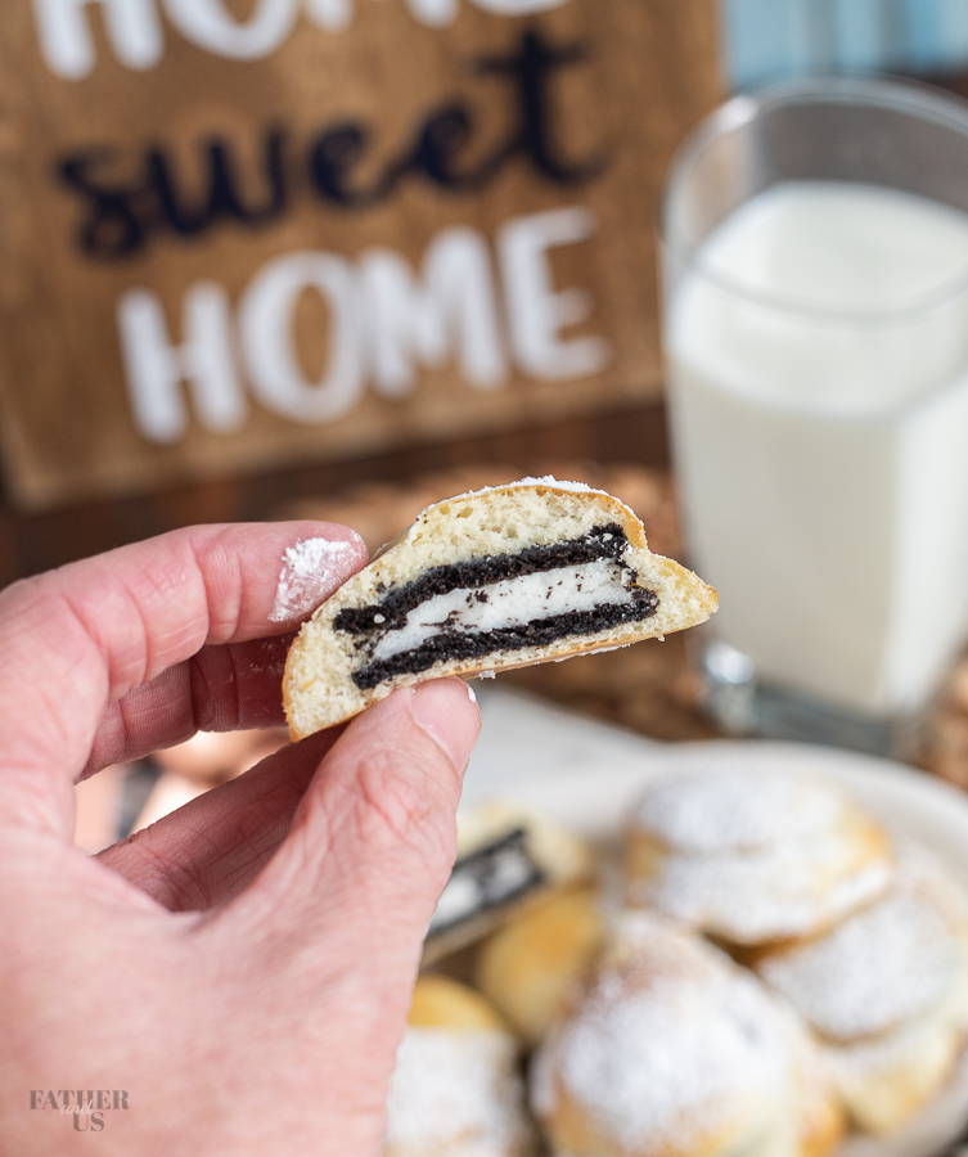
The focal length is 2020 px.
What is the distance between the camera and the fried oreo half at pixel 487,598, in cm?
I'd say 30.9 centimetres.

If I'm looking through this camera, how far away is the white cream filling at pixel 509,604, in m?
It's roughly 0.309 metres from the lens.

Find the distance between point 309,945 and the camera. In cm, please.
26.7 centimetres or so.

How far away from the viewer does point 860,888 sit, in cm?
That's 42.3 centimetres.

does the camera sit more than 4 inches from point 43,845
Yep.

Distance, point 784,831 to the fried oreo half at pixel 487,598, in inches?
Estimated: 5.5 inches.

